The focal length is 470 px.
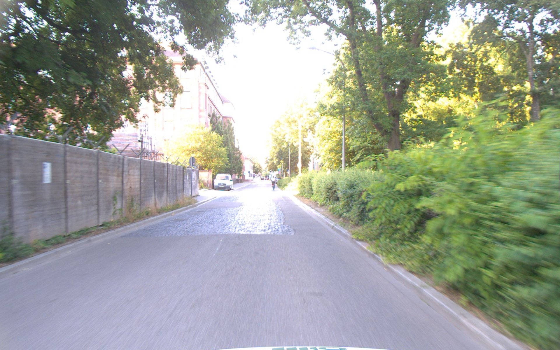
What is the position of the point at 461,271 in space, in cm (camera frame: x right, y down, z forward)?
(184, 98, 489)

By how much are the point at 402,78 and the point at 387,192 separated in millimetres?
14036

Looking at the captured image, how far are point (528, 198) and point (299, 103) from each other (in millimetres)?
68624

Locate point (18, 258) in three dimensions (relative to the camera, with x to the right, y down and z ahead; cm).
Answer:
(-481, 149, 853)

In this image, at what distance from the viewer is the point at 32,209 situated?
9.56 meters

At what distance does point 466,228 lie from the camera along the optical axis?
5.32 metres

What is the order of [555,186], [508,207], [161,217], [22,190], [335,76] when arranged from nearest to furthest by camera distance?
[555,186] < [508,207] < [22,190] < [161,217] < [335,76]

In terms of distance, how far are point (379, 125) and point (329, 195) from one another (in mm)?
4471

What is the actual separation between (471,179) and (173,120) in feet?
223

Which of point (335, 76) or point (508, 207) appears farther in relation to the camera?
point (335, 76)

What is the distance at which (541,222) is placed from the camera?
11.3 feet

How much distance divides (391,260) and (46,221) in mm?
7266

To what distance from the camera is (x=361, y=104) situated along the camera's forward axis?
954 inches

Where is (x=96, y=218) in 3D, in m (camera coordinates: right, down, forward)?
(-5.29, 1.23, 13.22)

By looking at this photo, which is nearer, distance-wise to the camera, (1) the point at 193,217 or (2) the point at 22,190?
(2) the point at 22,190

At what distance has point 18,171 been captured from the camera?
8.96m

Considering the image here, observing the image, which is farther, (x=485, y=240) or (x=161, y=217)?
(x=161, y=217)

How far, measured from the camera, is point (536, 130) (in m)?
5.13

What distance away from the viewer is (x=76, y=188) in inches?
466

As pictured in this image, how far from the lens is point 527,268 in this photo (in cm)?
412

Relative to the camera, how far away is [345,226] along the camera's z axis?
14.5 metres

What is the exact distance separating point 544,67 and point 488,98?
3217 millimetres

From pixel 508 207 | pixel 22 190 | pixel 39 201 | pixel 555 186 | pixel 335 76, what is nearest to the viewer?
pixel 555 186
